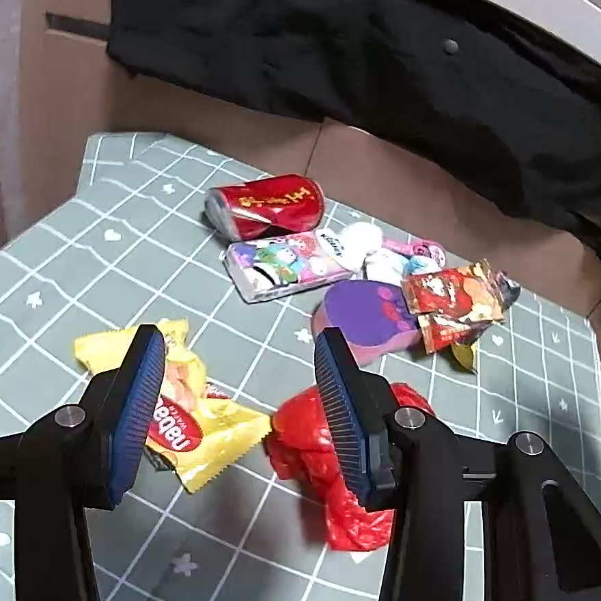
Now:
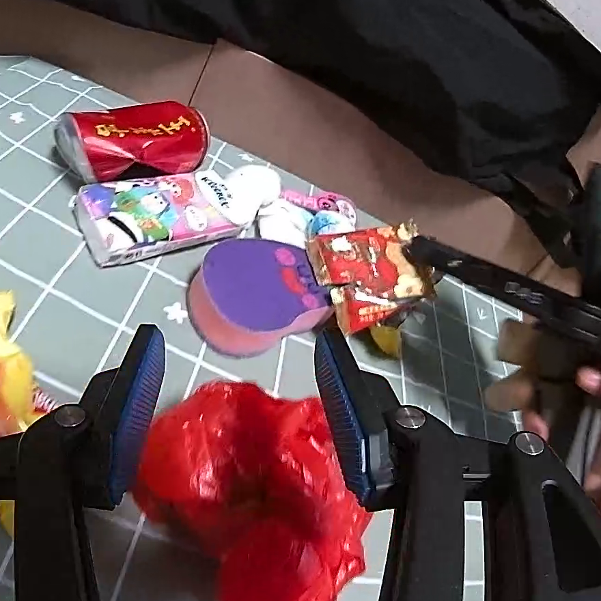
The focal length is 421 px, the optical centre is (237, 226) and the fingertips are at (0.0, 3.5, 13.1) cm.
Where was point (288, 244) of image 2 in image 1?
[388, 283]
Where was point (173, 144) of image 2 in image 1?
[298, 210]
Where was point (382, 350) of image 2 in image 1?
[462, 365]
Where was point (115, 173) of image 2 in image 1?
[255, 234]
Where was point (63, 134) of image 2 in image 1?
[214, 205]
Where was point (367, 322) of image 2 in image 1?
[447, 342]
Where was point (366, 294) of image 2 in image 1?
[446, 320]
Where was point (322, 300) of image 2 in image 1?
[412, 325]
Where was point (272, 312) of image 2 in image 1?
[373, 334]
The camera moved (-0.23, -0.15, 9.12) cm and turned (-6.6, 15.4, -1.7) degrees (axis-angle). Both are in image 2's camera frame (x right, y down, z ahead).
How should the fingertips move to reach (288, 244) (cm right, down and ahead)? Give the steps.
Same point in image 1: (388, 283)
Lens distortion: too large to triangulate
Estimated depth: about 28.5 cm
Right of the camera = (x - centre x) * depth / focal length = (288 - 237) * 28.5 / 421 = 3.5 cm
Down from the camera = (y - centre y) * depth / focal length = (244 - 226) * 28.5 / 421 = 1.2 cm
From the fingertips = (right, down, depth) - fingertips = (3.5, 1.2, 28.5) - (0.0, 3.5, 13.1) = (3.5, -2.3, 15.4) cm
Between the fingers? no
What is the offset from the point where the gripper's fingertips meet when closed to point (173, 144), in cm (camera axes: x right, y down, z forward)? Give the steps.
Same point in image 1: (298, 210)
Lens distortion: too large to triangulate
Estimated depth: about 28.8 cm
Right of the camera = (x - centre x) * depth / focal length = (173 - 237) * 28.8 / 421 = -4.4 cm
Down from the camera = (y - centre y) * depth / focal length = (144 - 226) * 28.8 / 421 = -5.6 cm
From the fingertips = (right, down, depth) - fingertips = (-4.4, -5.6, 28.8) - (0.0, 3.5, 13.1) = (-4.4, -9.1, 15.7) cm
Between the fingers? no
